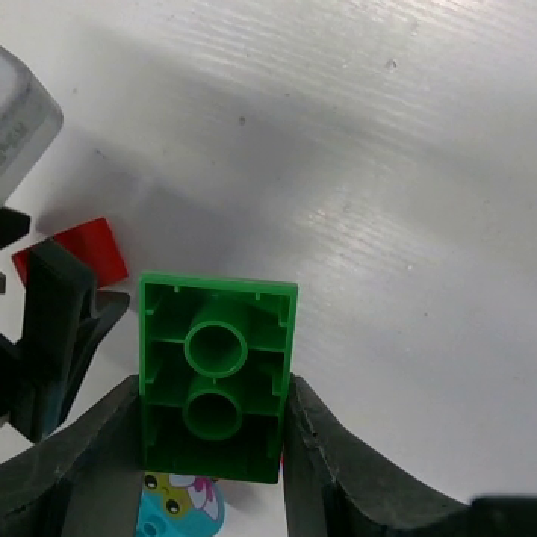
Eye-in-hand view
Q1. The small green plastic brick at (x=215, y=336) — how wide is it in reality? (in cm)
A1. ~3.1 centimetres

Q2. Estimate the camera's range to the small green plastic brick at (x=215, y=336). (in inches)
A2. ~5.0 inches

